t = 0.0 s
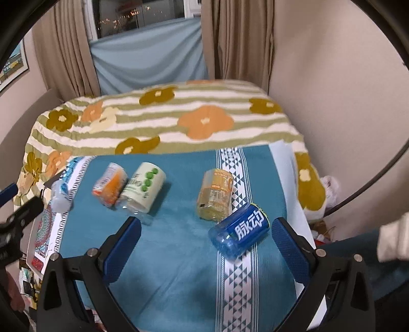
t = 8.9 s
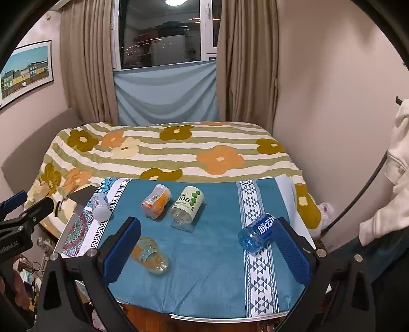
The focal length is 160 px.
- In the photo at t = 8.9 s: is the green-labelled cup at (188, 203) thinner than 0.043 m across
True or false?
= false
